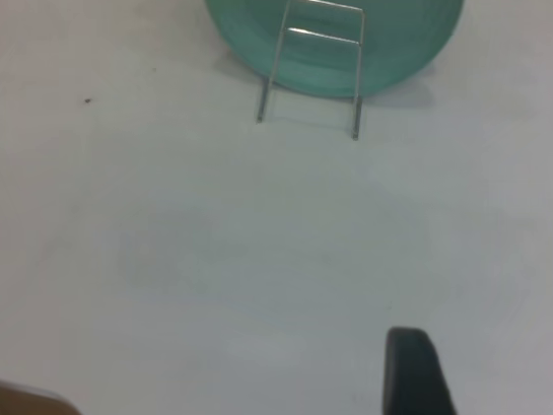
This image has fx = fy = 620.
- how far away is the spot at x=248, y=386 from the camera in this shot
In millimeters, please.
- 417 mm.
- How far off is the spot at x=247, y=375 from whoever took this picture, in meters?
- 0.421 m.
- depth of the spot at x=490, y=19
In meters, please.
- 0.630 m.
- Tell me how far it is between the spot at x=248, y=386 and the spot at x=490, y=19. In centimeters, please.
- 44.3 cm.
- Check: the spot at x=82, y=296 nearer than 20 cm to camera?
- No.
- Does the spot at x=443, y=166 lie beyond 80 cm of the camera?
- No.
